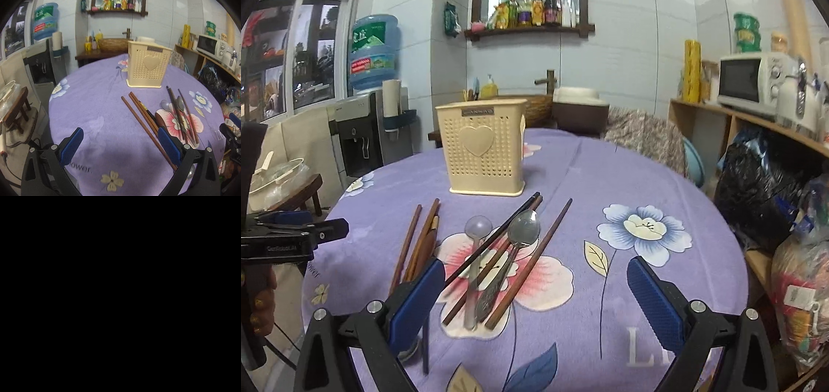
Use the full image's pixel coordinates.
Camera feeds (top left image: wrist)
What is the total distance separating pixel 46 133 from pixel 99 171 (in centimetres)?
114.7

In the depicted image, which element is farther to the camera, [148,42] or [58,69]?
[58,69]

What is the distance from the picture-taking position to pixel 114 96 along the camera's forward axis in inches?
10.92

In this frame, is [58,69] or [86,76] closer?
[86,76]

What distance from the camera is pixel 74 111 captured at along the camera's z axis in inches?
8.73

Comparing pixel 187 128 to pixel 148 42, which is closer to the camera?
pixel 187 128

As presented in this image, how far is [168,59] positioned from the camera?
0.254 m

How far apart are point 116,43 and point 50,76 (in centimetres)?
68.4

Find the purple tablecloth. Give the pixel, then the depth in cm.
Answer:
[98,114], 22.0 cm

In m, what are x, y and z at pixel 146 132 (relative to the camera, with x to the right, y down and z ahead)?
(0.057, 0.068, 0.188)

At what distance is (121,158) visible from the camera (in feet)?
0.469

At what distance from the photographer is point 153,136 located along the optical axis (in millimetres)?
176

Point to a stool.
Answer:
(16, 107)

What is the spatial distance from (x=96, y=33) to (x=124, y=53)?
1.978 ft

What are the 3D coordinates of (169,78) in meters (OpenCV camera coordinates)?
(0.242, -0.114, 0.408)

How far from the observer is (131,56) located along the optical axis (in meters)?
0.252

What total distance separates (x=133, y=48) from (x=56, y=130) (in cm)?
29.6

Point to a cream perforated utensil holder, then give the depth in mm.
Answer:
(147, 66), 271 mm

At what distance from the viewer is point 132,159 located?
14.3 centimetres

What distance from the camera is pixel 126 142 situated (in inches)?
6.61
